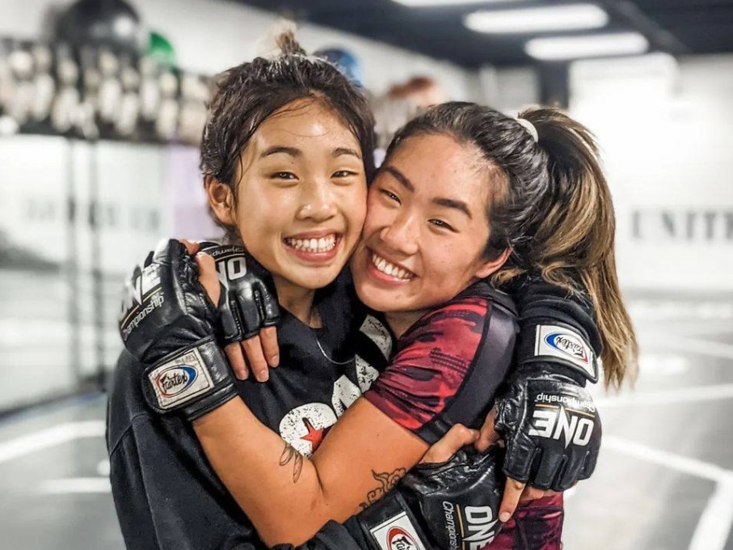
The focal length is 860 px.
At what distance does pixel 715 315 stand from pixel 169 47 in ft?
25.0

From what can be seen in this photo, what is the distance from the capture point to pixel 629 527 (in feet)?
13.0

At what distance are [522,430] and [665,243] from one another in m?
14.1

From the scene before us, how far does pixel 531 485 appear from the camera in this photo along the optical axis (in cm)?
131

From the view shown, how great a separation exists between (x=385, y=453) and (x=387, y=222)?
369 mm

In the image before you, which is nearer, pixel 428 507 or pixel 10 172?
pixel 428 507

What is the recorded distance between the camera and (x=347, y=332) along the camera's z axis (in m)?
1.45

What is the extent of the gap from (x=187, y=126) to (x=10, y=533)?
3648mm

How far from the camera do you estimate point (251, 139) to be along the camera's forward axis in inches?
52.3

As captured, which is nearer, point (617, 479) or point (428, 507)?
point (428, 507)

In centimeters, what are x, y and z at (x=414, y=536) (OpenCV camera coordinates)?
(7, 39, 127)

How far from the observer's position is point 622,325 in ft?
5.15

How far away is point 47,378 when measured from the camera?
692 cm

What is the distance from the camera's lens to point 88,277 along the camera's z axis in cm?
1198

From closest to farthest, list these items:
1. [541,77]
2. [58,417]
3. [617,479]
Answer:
[617,479] → [58,417] → [541,77]

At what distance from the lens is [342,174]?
1354 millimetres

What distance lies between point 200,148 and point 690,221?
14.2m

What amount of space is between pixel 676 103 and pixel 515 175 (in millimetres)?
14397

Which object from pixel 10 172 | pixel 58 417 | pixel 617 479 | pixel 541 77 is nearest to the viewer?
pixel 617 479

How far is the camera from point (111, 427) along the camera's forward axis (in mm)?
1371

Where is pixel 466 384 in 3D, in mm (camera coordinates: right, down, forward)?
(153, 167, 1307)

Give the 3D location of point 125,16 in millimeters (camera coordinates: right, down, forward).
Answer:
(-1748, -1874, 6198)

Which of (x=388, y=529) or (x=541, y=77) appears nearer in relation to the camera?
(x=388, y=529)
